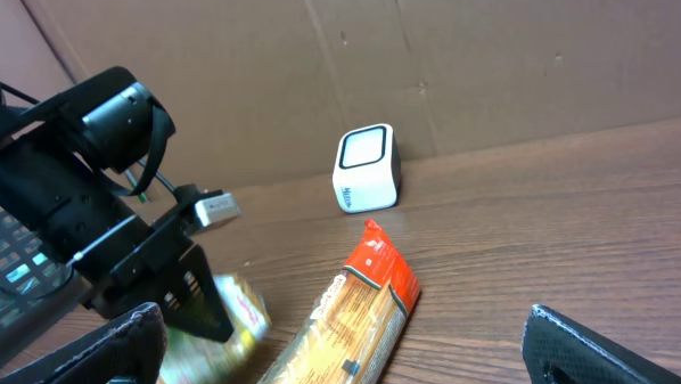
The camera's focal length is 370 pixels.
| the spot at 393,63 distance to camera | 23.1 inches |
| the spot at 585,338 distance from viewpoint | 2.8 inches |
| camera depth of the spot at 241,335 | 12.7 inches |
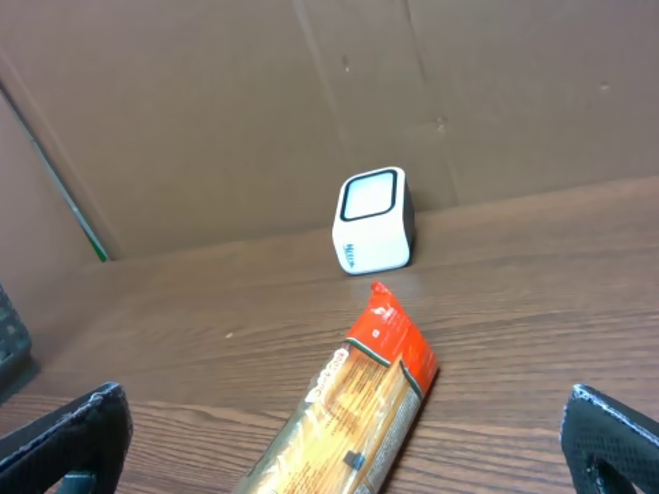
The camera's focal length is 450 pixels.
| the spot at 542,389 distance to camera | 12.0 inches |
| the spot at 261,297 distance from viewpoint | 23.4 inches |
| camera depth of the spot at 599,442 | 3.1 inches |
